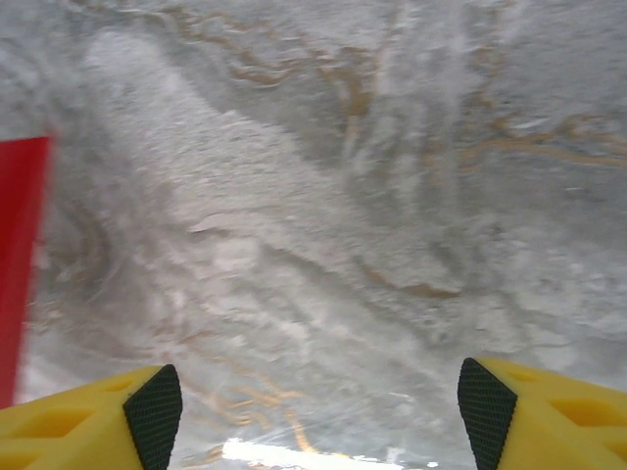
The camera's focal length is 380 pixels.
The distance between the camera and the point at (284, 420) comes out to 158 mm.
The z-distance from the camera to the point at (307, 386) is 155 mm.
From the lens, the point at (318, 398) is about 153 mm away.
The vector from the point at (307, 386) to the point at (117, 235) has a length of 123 mm.
Depth-wise, of the point at (117, 235) and the point at (471, 277), the nearer is the point at (471, 277).
From the viewpoint of this photo, the point at (337, 101) is 157 mm away.
